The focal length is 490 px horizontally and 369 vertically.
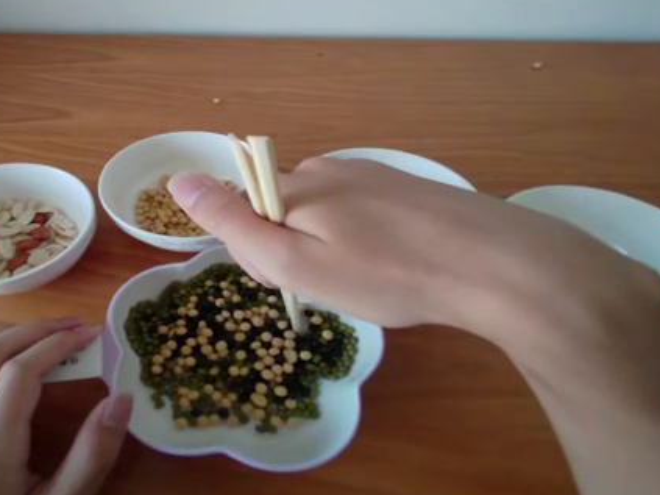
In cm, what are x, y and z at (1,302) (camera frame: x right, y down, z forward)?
(-20.9, 5.1, 28.4)

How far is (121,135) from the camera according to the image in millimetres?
382

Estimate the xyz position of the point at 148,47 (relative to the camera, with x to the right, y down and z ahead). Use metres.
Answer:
(-0.195, -0.292, 0.467)

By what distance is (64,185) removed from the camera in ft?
0.916

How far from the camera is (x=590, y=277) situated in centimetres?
15.9

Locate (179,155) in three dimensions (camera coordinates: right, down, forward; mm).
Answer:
(-99, -81, 305)

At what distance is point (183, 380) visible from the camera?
27.5cm

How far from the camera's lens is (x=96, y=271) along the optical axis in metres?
0.312

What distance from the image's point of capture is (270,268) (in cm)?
16.6

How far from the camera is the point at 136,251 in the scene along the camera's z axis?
337mm

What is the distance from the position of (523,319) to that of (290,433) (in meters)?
0.169

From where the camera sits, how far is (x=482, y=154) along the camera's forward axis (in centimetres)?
44.0

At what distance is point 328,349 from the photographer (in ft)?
0.990

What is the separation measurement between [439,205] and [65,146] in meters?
0.333
